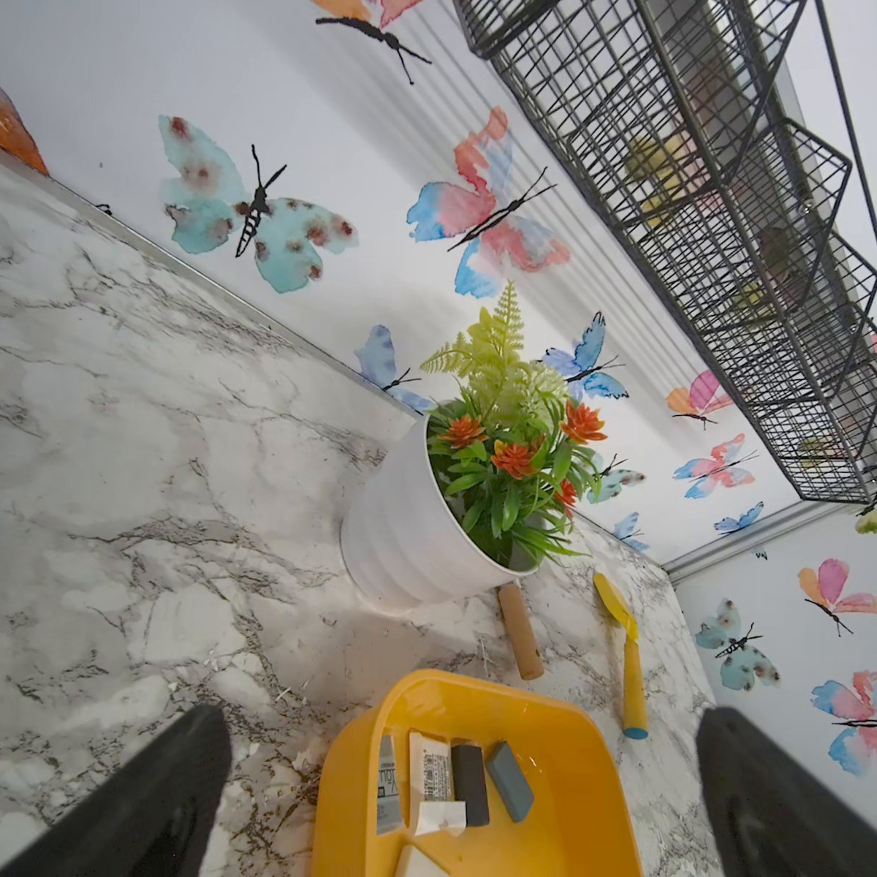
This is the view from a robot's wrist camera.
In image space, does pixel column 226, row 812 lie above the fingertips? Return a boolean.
False
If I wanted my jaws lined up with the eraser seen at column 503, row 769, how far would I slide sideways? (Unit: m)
0.033 m right
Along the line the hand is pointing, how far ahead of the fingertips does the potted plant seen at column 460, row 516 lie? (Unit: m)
Approx. 0.206 m
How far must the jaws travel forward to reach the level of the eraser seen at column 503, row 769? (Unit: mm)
Approx. 160 mm
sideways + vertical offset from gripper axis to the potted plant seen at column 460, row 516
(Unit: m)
0.001 m right, then 0.095 m down
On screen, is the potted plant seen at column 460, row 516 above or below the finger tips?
Above
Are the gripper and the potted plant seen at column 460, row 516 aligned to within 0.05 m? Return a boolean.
False
